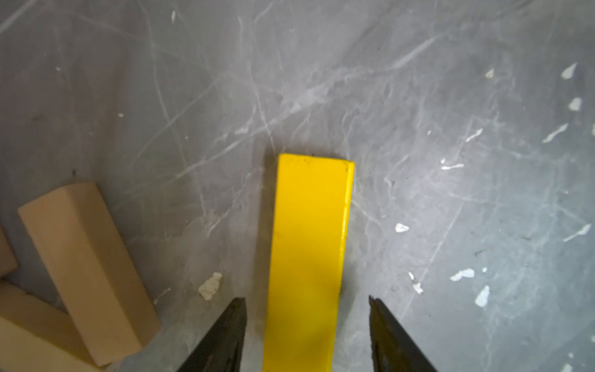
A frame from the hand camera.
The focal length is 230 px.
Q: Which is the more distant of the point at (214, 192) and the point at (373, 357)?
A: The more distant is the point at (214, 192).
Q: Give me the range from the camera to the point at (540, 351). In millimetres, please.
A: I'd say 106 mm.
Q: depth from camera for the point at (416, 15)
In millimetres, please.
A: The point at (416, 15) sits about 93 mm away.
